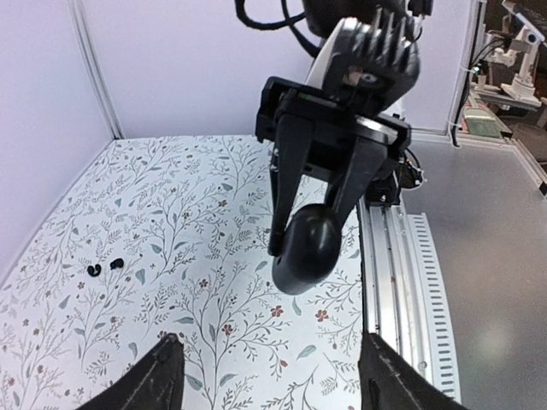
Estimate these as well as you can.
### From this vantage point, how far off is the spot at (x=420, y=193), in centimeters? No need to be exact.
Roughly 54 cm.

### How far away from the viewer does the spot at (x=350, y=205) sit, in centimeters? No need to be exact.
Roughly 16 cm.

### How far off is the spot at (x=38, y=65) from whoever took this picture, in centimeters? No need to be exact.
Roughly 52 cm.

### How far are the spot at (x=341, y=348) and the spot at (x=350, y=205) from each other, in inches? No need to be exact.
Roughly 10 in.

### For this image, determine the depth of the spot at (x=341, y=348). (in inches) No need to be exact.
Roughly 13 in.

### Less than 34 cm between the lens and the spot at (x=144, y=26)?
No.

